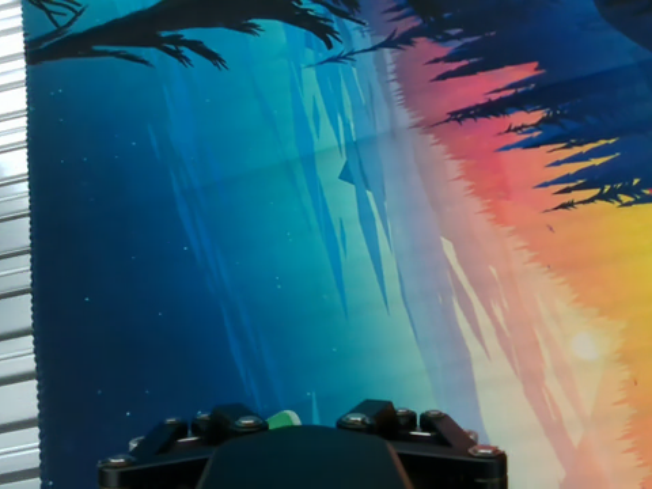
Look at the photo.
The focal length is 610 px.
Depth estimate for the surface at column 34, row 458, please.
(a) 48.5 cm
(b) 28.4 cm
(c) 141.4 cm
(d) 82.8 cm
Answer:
a
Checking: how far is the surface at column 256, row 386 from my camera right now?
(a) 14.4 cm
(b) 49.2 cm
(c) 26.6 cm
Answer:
b
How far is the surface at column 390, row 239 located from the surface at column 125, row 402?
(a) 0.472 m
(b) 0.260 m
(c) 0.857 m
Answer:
b
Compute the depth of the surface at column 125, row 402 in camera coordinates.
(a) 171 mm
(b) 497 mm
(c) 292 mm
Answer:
b
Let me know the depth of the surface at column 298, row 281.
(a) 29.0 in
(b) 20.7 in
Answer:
b
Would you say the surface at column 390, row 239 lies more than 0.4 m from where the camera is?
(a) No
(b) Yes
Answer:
b
